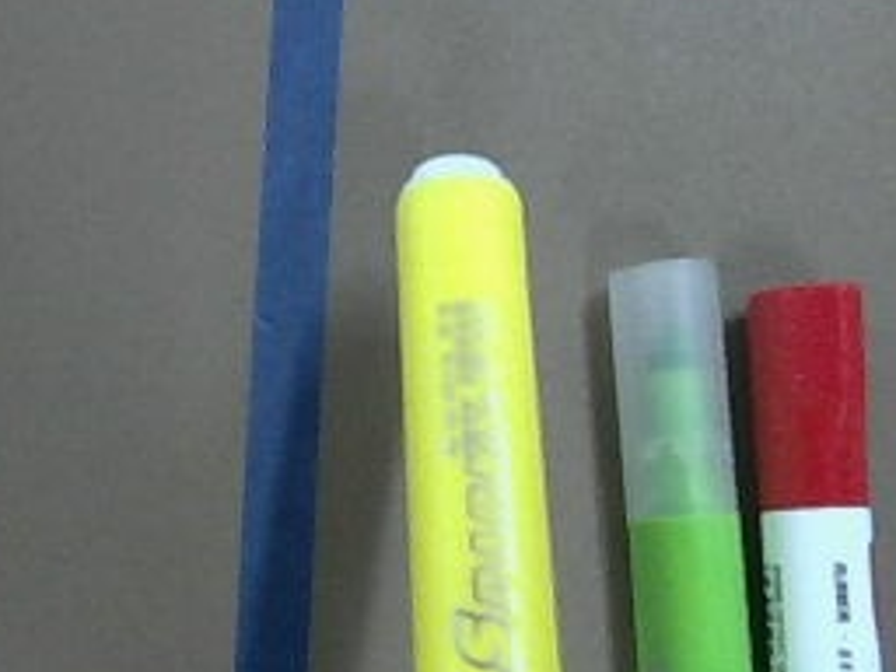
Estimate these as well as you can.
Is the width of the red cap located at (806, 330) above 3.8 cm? no
